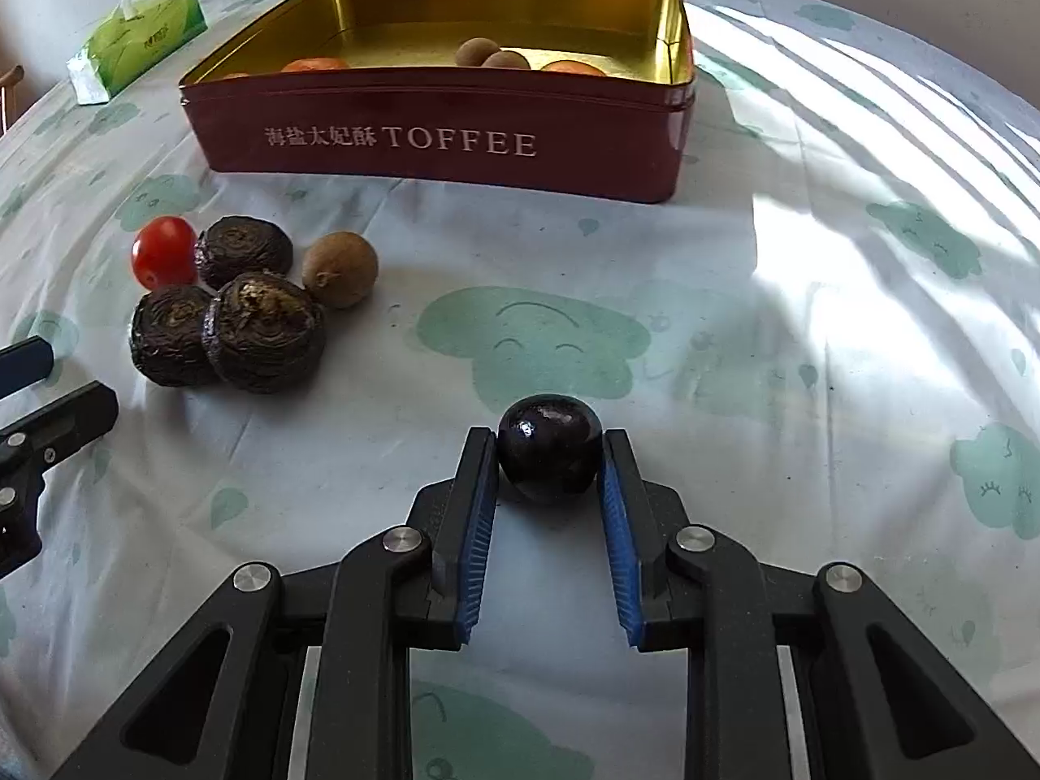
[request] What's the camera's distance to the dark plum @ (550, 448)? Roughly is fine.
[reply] Around 11cm.
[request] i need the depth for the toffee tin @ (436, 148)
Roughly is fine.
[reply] About 18cm.
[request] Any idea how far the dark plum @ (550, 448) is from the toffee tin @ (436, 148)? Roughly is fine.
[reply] roughly 13cm
